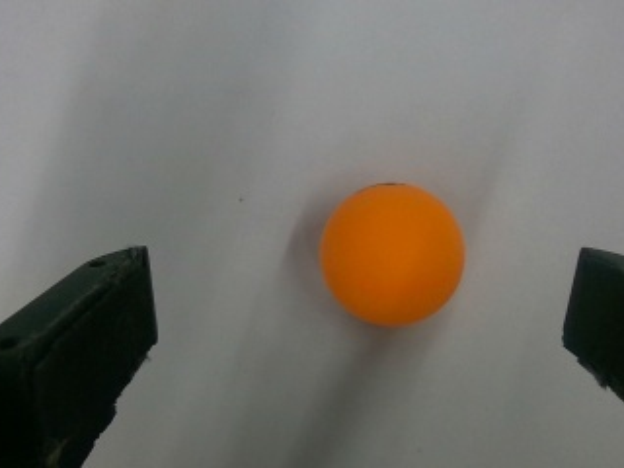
> Is the distance from the camera to the orange ball at (390, 254) greater than the distance to the point at (41, 168)?
No.
> how about the point at (509, 135), is it farther than 0.2m from the camera
No.
> Estimate the distance from the camera to the point at (211, 445).
The depth of the point at (211, 445) is 0.159m.
> Distance of the point at (521, 180) from the lens?
From the lens, the point at (521, 180) is about 0.142m away.
> What distance is the point at (476, 307) from the camera at?
Relative to the camera, the point at (476, 307) sits at a depth of 0.146m.
> Tell me the distance between the camera and the point at (527, 437).
From where the picture was taken, the point at (527, 437) is about 0.146m away.
> Is the point at (12, 209) in excess of 0.4m from the lens?
No.
